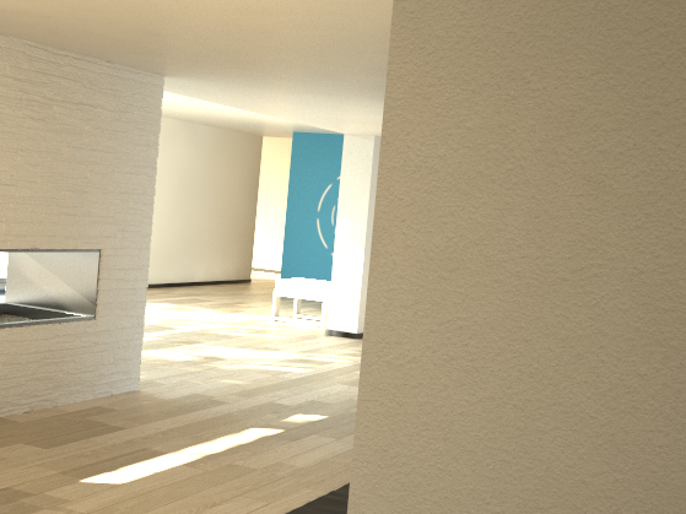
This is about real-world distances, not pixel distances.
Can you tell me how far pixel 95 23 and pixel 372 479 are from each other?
10.3 feet

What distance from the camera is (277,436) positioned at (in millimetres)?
5803

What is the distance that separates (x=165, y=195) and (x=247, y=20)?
980 cm

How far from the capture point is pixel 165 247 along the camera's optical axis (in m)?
14.0

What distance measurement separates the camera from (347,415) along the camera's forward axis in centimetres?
658

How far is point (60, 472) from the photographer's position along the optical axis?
4624 mm

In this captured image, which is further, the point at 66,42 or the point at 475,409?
the point at 66,42

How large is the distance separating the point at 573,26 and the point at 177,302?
10638mm

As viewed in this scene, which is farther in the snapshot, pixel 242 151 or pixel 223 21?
pixel 242 151

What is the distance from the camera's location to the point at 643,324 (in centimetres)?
198

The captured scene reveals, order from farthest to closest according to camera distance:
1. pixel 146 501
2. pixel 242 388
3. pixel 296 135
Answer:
pixel 296 135, pixel 242 388, pixel 146 501

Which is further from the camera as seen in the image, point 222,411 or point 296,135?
point 296,135

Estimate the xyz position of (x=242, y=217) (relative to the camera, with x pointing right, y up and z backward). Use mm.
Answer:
(-1474, 575, -15851)

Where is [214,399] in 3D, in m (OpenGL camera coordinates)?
(-0.79, -0.88, -6.67)

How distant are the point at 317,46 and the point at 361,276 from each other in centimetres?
569

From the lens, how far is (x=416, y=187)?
2.15 metres

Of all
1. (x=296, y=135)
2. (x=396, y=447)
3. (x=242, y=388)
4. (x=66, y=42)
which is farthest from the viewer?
(x=296, y=135)

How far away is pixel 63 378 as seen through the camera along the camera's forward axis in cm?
600

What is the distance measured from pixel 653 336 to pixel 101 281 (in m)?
4.69

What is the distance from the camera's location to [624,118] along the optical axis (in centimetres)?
199

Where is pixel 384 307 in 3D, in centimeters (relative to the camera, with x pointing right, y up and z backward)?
(8, -10, -218)

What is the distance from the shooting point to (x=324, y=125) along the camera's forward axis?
9.66 metres

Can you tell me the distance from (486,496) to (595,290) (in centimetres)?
44
